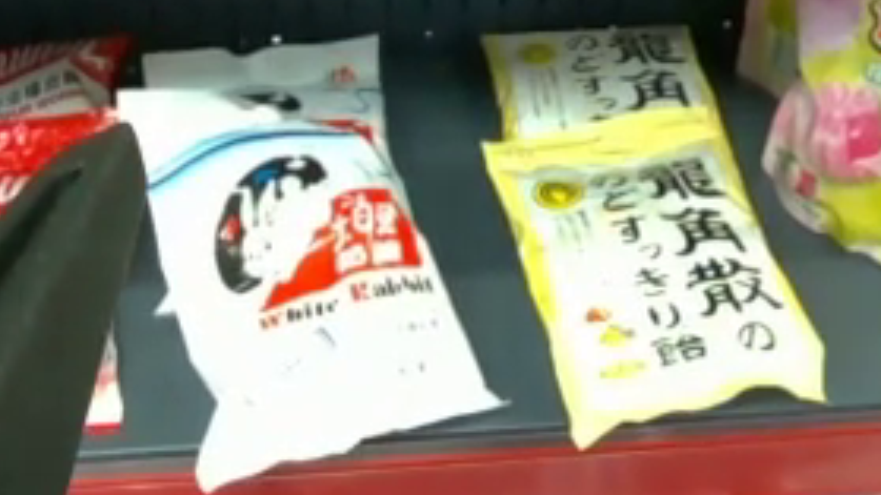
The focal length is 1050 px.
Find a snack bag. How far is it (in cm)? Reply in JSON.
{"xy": [680, 332], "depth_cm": 48.1}
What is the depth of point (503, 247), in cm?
53.4
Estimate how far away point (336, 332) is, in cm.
45.5
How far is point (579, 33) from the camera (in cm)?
63.1
